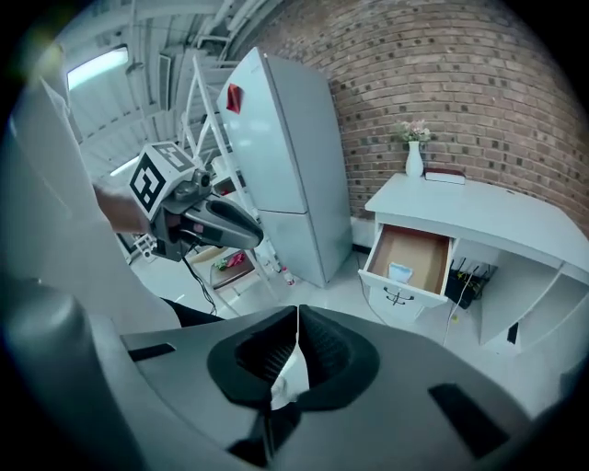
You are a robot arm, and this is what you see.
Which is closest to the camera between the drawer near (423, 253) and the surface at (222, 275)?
The drawer near (423, 253).
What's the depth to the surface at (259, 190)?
~0.994 metres.
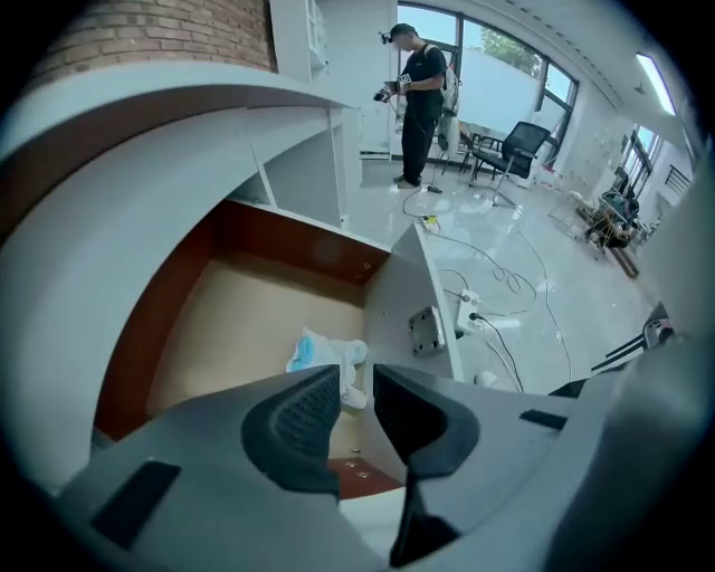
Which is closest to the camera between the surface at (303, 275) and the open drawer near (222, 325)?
The open drawer near (222, 325).
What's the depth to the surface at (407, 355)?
~0.176 metres.
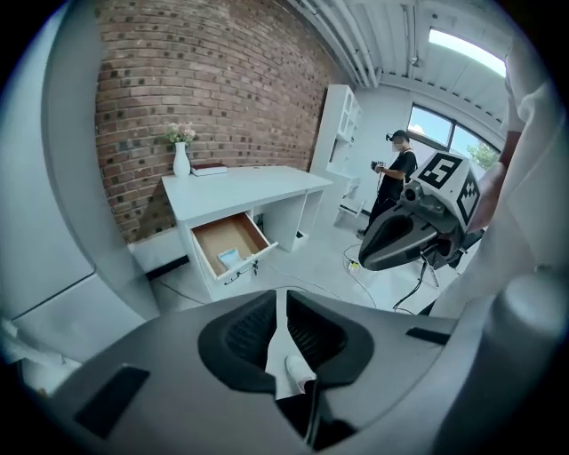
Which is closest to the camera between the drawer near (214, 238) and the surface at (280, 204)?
The drawer near (214, 238).
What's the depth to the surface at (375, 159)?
~2.591 metres.
